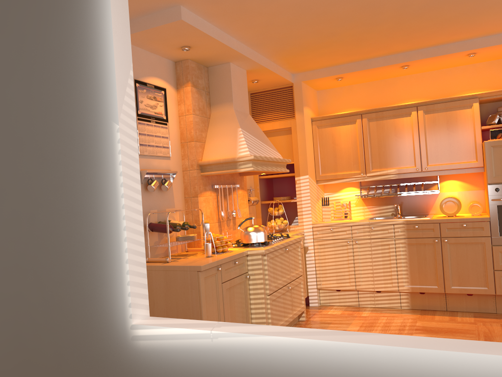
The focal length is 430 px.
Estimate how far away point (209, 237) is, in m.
3.390
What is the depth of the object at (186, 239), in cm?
366.3
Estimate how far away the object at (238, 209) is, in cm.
448.3
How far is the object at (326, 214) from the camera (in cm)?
519.7
